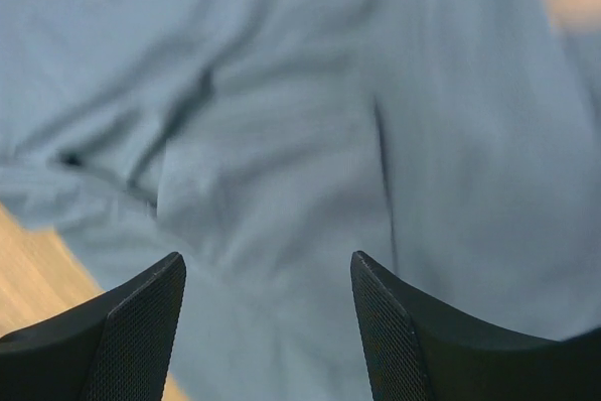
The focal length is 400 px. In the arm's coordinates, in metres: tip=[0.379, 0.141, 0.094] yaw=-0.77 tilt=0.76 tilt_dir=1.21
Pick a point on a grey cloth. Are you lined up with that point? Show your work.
Grey cloth: pixel (266, 121)
Where the gripper would land if lowered straight down: (319, 218)
Error right in the picture ≈ -0.032 m
Error up in the picture ≈ 0.054 m
Picture right, in the arm's axes = (cos(yaw), sin(yaw)) = (cos(-0.77), sin(-0.77)) = (0.718, -0.696)
Picture up, in the arm's axes = (-sin(yaw), cos(yaw)) = (0.696, 0.718)
Move = error right × picture right + error up × picture up = -0.032 × (0.718, -0.696) + 0.054 × (0.696, 0.718) = (0.015, 0.061) m
Target = tip + move = (0.379, 0.141) + (0.015, 0.061) = (0.394, 0.202) m
Distance to move = √(0.015² + 0.061²) = 0.063 m
Lined up (within 0.02 m)? 0.063 ≥ 0.02, so no
